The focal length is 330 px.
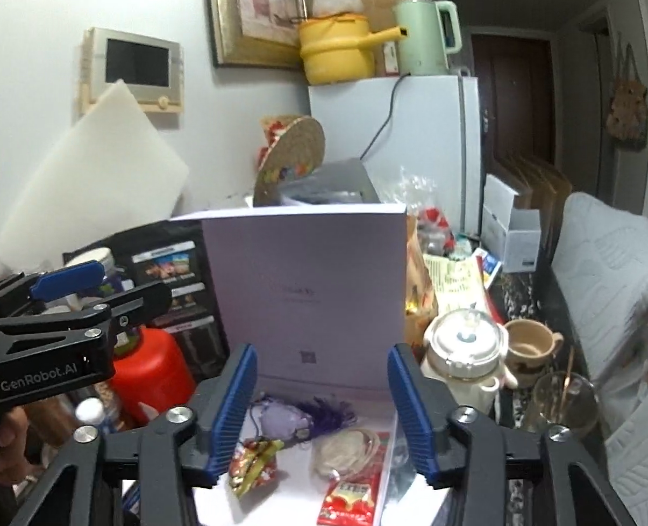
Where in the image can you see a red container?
[152,369]

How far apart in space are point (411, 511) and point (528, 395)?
24.7 cm

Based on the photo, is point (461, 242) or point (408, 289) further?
point (461, 242)

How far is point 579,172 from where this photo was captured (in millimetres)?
2408

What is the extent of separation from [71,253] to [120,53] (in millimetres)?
344

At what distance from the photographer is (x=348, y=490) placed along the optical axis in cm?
29.9

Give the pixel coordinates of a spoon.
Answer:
[568, 373]

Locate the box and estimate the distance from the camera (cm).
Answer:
(286, 525), 27.0 cm

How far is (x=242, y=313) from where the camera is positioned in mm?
386

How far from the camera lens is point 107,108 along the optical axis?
404 millimetres

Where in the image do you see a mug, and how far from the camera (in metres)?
(528, 345), 0.405 metres

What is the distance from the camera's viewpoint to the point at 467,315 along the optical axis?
1.063 ft

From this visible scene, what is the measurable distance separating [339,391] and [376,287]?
0.16 metres

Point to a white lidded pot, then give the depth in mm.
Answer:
(464, 347), 295 mm

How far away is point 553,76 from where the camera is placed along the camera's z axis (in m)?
2.42

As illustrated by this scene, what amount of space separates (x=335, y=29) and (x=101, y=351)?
0.95 metres

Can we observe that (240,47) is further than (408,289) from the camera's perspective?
Yes

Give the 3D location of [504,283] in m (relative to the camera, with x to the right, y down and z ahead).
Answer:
(0.395, 0.046, 0.649)

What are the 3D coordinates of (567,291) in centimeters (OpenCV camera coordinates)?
(54.2, 6.3, 59.1)

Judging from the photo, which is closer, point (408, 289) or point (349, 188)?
point (408, 289)

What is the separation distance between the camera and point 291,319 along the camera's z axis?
369 mm

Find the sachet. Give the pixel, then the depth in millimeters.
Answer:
[278,420], 372 millimeters

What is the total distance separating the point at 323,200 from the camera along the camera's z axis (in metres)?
0.57
